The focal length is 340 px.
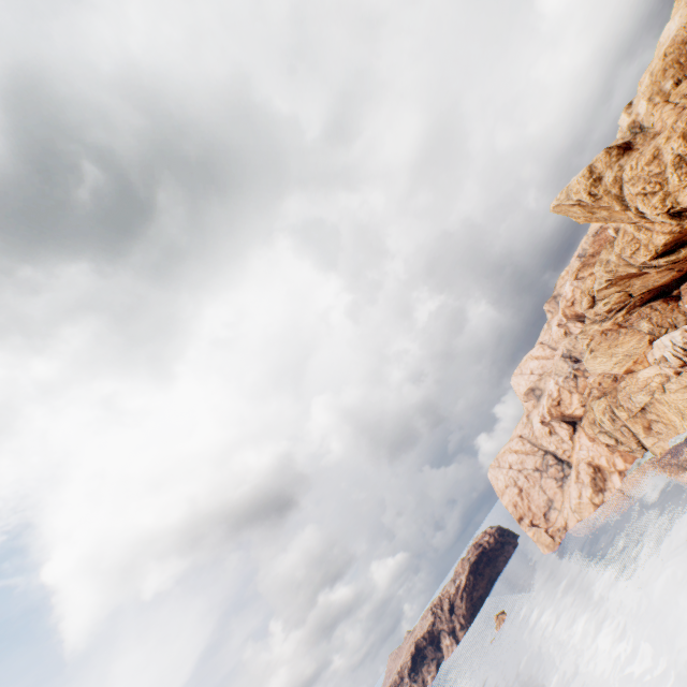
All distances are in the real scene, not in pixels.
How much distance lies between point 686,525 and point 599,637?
23913 mm

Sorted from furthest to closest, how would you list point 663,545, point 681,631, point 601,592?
point 601,592
point 663,545
point 681,631

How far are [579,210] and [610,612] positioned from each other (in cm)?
7252

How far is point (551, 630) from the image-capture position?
249 ft

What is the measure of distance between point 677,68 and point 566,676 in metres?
99.7

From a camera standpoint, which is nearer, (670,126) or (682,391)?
(670,126)

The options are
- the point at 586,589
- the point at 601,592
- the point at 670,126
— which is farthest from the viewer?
the point at 586,589

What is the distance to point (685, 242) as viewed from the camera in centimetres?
6372

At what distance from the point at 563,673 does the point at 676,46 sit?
103779 mm

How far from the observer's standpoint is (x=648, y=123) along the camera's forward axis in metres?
54.5

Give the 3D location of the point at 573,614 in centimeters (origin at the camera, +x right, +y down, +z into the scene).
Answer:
(4784, 5632, 7138)

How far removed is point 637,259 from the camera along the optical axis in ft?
226

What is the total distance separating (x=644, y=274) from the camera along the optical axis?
250ft

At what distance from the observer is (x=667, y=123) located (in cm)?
4944

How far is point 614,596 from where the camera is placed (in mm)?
62094

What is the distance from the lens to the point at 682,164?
46094 millimetres

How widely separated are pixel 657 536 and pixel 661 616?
17833 millimetres

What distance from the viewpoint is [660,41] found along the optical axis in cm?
5575

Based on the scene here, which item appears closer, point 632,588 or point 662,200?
point 662,200

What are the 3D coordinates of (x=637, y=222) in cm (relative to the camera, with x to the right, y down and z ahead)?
(5350, -2201, 6259)

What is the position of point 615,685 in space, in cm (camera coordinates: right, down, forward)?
(3825, 4805, 4828)

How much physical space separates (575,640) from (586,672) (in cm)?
1010

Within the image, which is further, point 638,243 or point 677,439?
point 677,439
